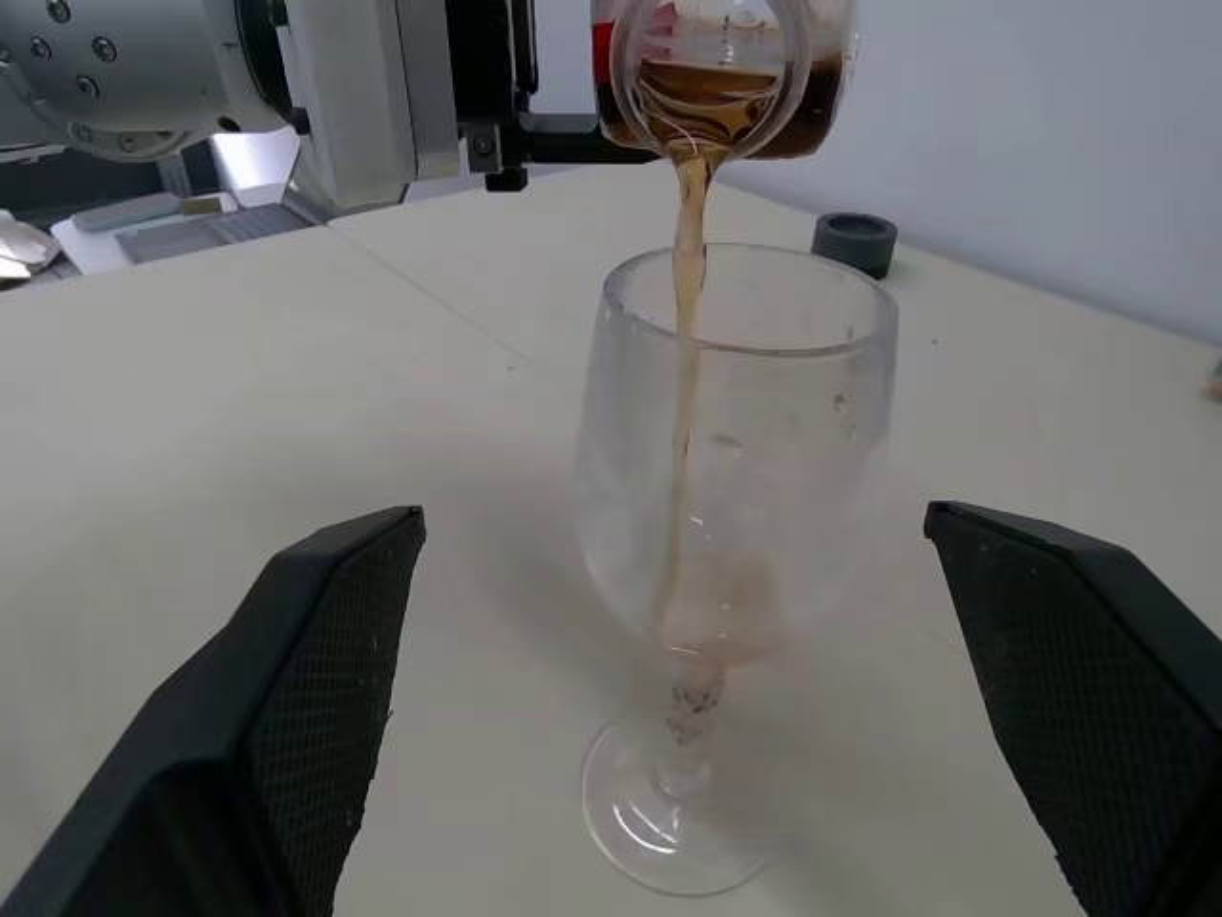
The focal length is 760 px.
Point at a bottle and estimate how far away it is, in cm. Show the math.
Location: (745, 77)
Opposite edges: (594, 79), (848, 79)
Span in the image = 848 - 594 = 254 px
True span: about 6.0 cm
Depth = focal length * true span / span in the image = 760 * 6.0 / 254 = 18.0 cm
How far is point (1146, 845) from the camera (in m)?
0.063
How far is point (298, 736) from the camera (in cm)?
6.4
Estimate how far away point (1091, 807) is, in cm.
7.0
